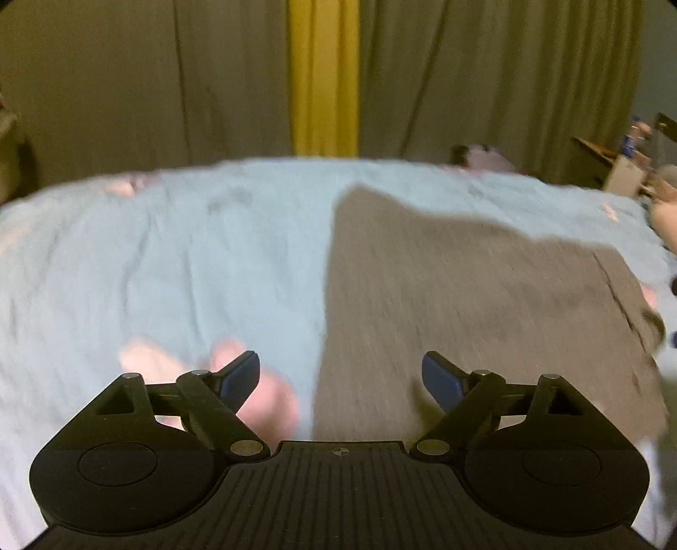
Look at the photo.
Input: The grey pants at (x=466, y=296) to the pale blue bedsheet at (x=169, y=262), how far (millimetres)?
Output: 288 mm
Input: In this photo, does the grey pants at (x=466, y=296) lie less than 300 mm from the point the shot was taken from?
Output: Yes
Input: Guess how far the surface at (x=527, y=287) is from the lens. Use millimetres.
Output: 251 mm
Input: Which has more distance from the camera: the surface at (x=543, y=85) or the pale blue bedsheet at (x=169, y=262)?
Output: The surface at (x=543, y=85)
